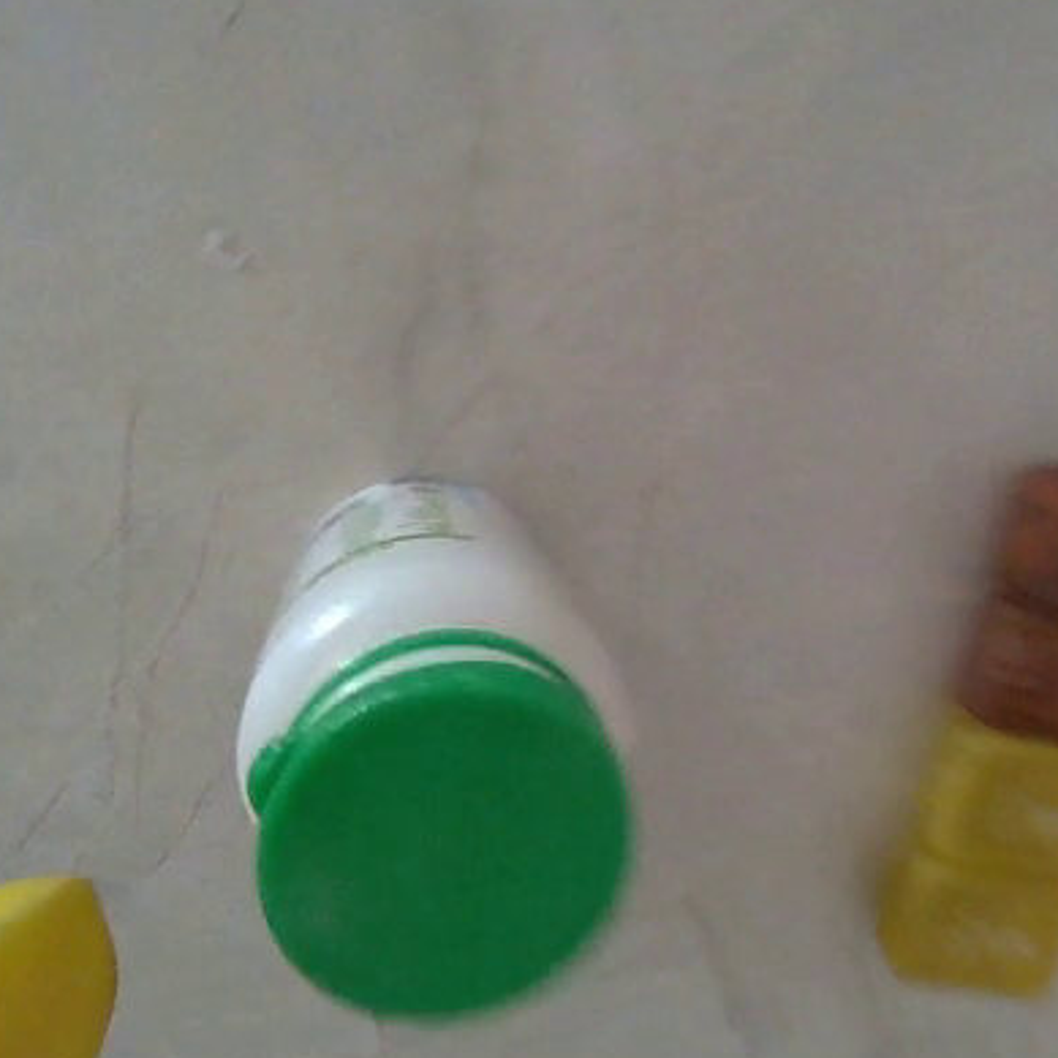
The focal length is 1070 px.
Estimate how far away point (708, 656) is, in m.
0.231
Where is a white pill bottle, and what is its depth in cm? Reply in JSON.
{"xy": [433, 735], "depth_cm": 10.9}
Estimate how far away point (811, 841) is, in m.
0.246
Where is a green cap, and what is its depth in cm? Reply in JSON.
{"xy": [447, 809], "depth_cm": 11.1}
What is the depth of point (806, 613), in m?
0.234
